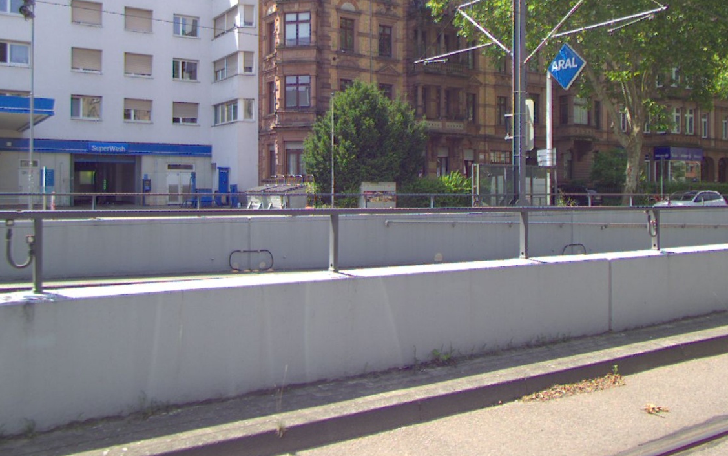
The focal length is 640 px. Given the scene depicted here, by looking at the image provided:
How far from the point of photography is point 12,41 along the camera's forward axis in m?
35.0

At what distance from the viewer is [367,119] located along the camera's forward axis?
31.0 m

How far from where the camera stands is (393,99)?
33.0 metres

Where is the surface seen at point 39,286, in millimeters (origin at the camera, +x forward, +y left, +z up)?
(9823, 5186, -902)

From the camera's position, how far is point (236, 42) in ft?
125

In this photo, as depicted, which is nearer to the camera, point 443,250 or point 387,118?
point 443,250

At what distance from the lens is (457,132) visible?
41.3 metres

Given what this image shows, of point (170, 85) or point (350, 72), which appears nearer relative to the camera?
point (350, 72)

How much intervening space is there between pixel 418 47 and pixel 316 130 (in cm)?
1092

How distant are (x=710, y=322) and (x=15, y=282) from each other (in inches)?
370

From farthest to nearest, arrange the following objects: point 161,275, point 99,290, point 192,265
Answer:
point 192,265
point 161,275
point 99,290

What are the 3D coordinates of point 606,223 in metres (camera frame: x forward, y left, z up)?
(19.67, -7.14, 0.17)

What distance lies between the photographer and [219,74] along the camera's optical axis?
42.1m

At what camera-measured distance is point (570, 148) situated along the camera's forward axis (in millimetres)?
49779

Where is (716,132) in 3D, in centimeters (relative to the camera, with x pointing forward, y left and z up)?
(6254, -3291, 878)

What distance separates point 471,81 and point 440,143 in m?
5.00

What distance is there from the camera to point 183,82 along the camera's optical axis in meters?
40.7

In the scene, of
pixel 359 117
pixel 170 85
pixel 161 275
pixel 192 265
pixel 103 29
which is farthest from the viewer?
pixel 170 85

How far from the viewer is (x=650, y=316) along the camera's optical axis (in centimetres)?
673

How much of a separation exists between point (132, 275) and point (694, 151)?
56767 millimetres

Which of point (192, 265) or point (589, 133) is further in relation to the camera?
point (589, 133)

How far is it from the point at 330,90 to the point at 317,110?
1.48 meters

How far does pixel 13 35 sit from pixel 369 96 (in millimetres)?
21232
